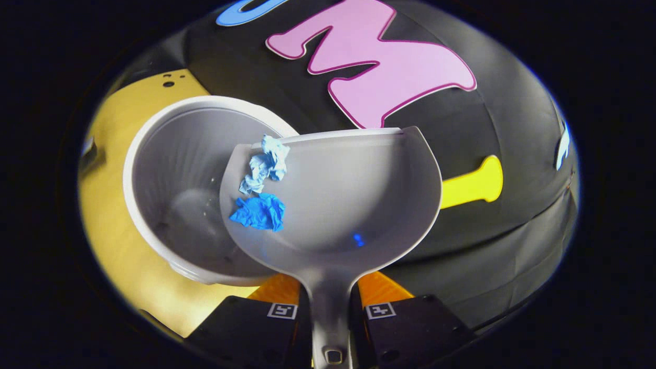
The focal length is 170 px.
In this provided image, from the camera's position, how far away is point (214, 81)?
288 mm

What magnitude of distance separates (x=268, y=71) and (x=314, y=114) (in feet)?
0.495

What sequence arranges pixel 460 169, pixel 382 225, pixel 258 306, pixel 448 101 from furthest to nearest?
1. pixel 460 169
2. pixel 448 101
3. pixel 382 225
4. pixel 258 306

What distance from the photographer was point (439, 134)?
0.231m

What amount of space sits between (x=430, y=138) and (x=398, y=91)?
0.345 feet

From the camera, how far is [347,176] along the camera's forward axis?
0.499 ft

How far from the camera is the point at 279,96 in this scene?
280 millimetres

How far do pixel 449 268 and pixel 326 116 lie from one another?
60.0 cm

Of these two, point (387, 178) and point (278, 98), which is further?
point (278, 98)

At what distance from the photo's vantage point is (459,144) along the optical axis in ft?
0.743

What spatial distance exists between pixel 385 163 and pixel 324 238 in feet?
0.315

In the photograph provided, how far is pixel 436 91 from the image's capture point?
18.7cm

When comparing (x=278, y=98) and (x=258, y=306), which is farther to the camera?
(x=278, y=98)

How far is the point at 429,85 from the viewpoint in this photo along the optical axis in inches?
7.28

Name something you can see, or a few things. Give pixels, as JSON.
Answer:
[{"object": "bin", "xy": [184, 191]}]

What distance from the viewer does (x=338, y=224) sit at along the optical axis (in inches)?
5.64

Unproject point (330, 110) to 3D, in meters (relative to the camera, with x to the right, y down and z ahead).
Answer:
(0.004, -0.148, 0.269)

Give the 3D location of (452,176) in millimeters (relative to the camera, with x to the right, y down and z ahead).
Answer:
(245, -20, 266)
